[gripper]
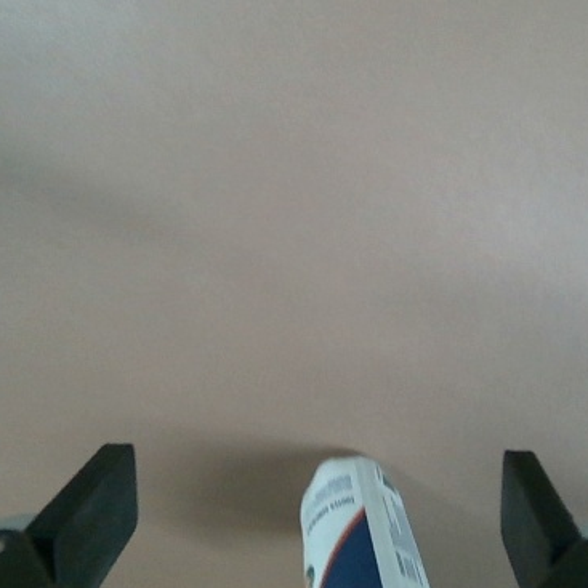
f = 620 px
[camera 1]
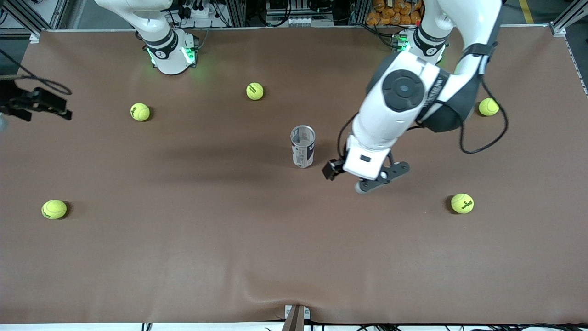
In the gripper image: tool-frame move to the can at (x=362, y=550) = Right: 0.012 meters; down: 0.128 meters; forward: 0.183 meters
